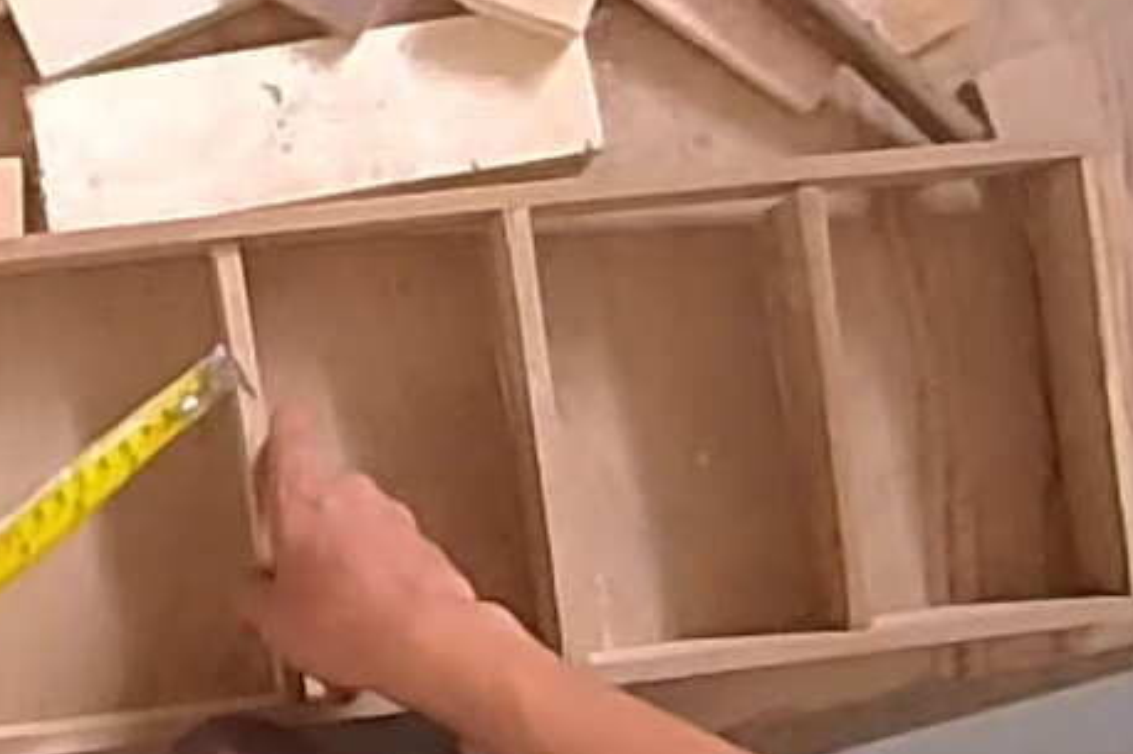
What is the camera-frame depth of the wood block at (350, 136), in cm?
73.4
